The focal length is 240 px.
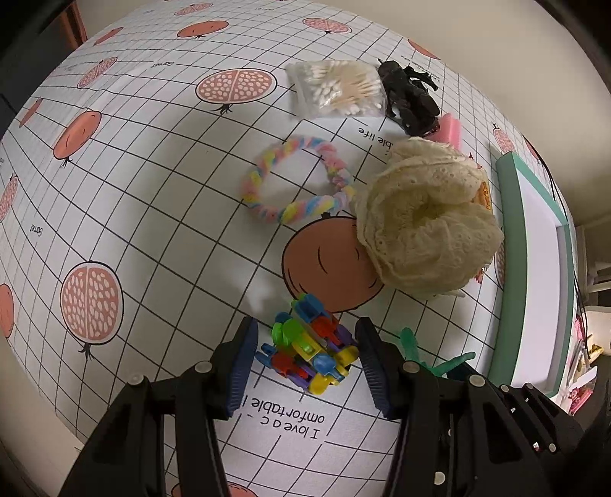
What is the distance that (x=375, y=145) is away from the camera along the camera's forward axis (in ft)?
0.555

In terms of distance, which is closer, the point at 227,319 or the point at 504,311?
the point at 227,319

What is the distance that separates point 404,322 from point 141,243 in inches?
7.25

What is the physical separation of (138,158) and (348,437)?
0.835 feet

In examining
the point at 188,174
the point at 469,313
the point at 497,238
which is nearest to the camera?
the point at 497,238

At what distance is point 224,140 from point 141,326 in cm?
14.0

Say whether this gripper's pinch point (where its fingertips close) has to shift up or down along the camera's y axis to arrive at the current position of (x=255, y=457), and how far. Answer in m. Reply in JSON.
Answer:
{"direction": "down", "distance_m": 0.096}

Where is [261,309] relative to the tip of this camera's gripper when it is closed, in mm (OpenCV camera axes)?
(-25, -8, 3)

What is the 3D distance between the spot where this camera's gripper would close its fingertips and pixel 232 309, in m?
0.042

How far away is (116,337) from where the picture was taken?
0.113m

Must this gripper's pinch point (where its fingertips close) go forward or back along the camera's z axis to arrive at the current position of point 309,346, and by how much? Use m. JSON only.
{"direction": "back", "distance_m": 0.033}

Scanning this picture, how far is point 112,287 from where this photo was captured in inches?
4.62

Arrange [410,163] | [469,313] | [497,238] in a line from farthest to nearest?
[469,313]
[410,163]
[497,238]

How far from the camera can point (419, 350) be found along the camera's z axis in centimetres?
14.7

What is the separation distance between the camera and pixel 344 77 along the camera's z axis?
0.143 meters

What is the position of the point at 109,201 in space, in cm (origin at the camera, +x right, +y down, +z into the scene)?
(-14.4, -4.6, 12.5)

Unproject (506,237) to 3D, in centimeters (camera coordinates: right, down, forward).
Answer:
(21.7, -2.8, 18.3)

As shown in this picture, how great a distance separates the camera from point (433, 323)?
0.152 meters

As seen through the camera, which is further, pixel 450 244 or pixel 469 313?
pixel 469 313

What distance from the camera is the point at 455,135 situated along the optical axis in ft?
0.538

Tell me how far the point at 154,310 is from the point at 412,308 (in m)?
0.171

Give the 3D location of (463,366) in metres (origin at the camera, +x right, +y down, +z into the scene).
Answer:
(0.108, 0.070, 0.121)

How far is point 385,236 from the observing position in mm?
139

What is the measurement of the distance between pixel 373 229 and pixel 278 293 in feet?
0.232

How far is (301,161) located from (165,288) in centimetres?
12.4

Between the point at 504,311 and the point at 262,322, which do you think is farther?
the point at 504,311

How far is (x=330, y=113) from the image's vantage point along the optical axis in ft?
0.550
